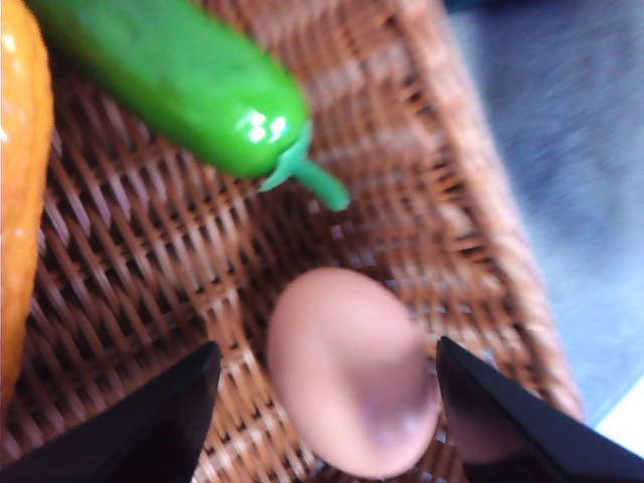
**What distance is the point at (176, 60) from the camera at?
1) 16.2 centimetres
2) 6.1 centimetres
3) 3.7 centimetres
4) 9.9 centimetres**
4

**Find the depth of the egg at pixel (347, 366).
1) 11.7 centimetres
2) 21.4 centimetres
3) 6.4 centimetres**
1

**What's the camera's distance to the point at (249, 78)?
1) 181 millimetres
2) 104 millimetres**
2

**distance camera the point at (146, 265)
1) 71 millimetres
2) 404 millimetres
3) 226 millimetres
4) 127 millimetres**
4

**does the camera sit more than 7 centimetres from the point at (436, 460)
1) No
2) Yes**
2

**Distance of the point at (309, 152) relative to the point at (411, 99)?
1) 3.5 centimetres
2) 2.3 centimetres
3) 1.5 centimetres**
1

